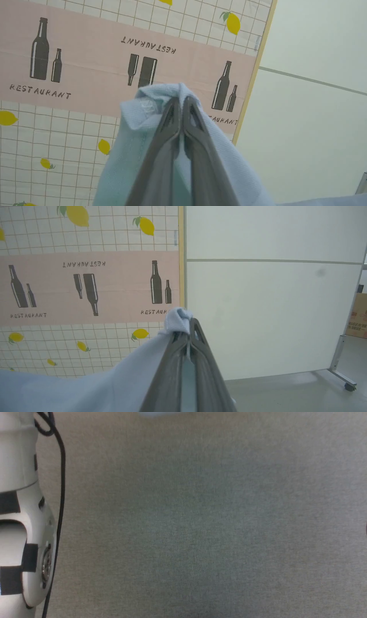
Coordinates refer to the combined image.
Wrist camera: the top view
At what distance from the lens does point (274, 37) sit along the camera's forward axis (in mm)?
805

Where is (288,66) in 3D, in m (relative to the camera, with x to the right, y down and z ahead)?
(0.486, -0.173, 0.871)

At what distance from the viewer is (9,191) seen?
0.596 metres

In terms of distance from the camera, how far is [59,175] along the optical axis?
0.620 m

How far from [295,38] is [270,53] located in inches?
5.55

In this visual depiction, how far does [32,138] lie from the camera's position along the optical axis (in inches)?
22.27

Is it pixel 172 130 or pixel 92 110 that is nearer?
pixel 172 130

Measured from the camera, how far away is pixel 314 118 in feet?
3.326

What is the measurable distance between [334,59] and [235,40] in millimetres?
622

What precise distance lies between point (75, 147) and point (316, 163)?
4.118 ft

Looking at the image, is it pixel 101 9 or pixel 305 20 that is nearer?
pixel 101 9

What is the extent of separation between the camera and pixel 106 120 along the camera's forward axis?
1.989 ft

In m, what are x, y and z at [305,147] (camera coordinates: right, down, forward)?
(0.668, 0.243, 1.059)

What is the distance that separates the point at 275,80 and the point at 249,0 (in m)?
0.424

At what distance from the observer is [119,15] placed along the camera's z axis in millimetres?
531

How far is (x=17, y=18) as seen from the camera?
18.22 inches

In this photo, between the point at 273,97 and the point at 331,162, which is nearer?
the point at 273,97

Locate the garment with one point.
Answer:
(128, 150)
